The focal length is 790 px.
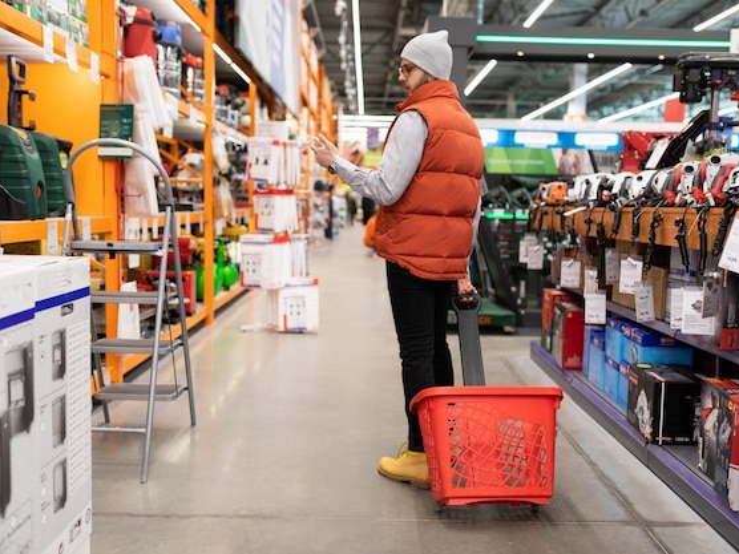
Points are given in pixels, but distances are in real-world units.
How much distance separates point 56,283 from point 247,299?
7504mm

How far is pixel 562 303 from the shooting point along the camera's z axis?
4820 mm

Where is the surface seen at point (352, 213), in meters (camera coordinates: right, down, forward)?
(-0.76, -2.94, 36.38)

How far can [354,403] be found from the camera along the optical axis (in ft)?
14.2

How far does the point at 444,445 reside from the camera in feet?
8.59

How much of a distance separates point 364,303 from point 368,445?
5002mm

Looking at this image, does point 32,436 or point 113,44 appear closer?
point 32,436

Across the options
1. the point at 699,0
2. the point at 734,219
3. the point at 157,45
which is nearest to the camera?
the point at 734,219

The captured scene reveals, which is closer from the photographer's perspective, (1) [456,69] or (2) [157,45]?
(2) [157,45]

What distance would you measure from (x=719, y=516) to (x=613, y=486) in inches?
20.1

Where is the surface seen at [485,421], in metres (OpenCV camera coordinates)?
(0.39, 0.48, 2.63)

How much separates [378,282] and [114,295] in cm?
764

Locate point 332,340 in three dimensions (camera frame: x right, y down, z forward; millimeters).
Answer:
(-289, 504, 6243)

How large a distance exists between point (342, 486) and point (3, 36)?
93.8 inches

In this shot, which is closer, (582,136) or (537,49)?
(537,49)

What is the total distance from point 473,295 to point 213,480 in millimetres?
1255

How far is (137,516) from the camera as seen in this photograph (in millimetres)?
2725

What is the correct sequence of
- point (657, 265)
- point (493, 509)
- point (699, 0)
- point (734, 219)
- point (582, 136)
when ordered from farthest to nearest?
point (699, 0) → point (582, 136) → point (657, 265) → point (493, 509) → point (734, 219)

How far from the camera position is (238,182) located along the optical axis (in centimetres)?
917

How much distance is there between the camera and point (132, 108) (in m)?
4.13

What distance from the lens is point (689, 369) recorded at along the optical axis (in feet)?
11.0

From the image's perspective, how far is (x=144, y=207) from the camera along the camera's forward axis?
439 cm

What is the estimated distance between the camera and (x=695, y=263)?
10.2ft
